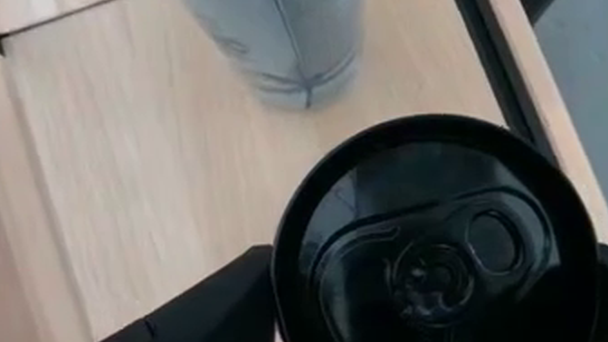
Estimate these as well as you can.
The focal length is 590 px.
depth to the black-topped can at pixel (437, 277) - 9 cm
